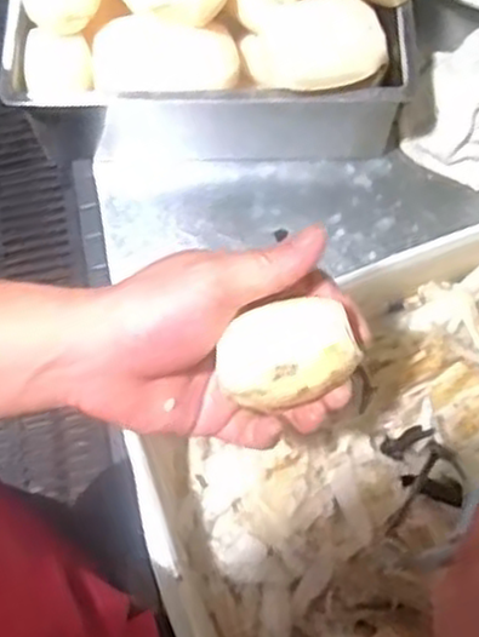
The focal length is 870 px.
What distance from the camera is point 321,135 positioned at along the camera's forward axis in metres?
0.708

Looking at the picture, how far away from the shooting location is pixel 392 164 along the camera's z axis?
723mm

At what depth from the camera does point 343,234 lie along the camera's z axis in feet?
2.302

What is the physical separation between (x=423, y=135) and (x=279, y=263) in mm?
355

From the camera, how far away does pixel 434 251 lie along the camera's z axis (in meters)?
0.573

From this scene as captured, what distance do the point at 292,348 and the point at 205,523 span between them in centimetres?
22.7

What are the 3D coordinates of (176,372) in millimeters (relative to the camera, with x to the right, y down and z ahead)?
(-30, 24, 431)

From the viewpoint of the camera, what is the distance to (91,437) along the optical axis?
60.11 inches

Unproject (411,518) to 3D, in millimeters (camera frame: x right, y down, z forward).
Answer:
(102, 116, 543)

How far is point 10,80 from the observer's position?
604 millimetres

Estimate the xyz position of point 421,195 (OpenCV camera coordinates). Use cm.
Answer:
(15.1, -10.4, 71.8)

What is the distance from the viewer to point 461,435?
54.8 cm

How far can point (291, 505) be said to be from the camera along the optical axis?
1.891ft

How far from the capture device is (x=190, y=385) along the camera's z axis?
441 mm

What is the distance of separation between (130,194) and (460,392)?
1.052 feet
